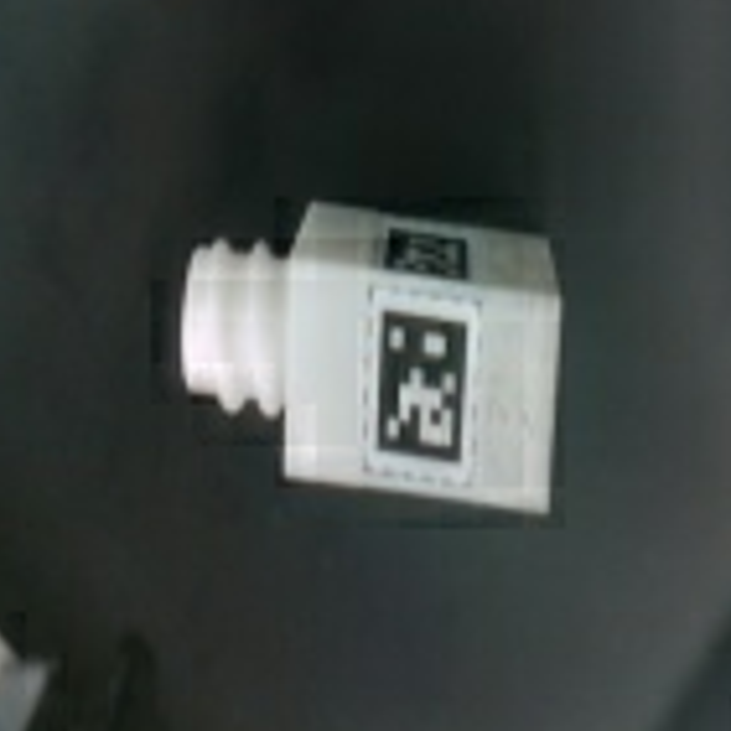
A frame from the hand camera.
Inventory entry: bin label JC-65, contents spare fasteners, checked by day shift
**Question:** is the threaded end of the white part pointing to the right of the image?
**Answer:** No, the threaded end points to the left.

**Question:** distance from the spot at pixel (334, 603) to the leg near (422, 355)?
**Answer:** about 2.5in

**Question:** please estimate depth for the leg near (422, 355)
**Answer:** about 7.4in

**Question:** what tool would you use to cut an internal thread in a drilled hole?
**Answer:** A tap

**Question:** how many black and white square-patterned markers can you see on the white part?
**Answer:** Two

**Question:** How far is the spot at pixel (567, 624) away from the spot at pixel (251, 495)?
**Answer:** about 3.5in

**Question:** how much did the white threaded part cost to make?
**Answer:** Can't tell from the photo what it cost to make.

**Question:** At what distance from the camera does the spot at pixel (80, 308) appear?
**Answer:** about 8.9in

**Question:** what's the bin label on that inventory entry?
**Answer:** The bin label is JC-65.

